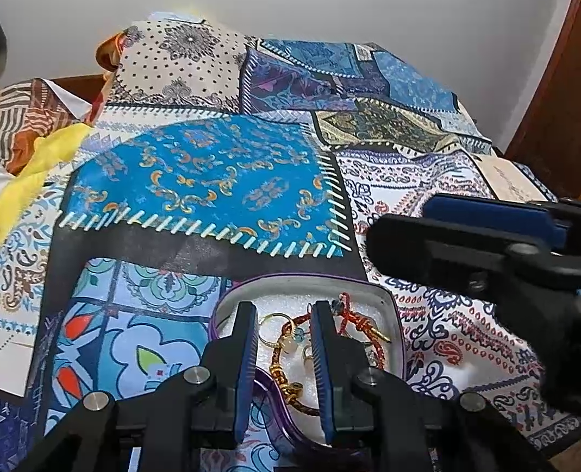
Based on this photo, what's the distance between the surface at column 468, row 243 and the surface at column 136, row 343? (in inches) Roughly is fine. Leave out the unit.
7
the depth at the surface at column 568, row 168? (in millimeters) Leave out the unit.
1436
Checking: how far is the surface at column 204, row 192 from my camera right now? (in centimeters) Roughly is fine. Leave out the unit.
25
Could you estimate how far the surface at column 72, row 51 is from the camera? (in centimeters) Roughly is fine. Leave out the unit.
106
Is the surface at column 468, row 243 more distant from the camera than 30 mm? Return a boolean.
true
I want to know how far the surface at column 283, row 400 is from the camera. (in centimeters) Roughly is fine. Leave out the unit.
13
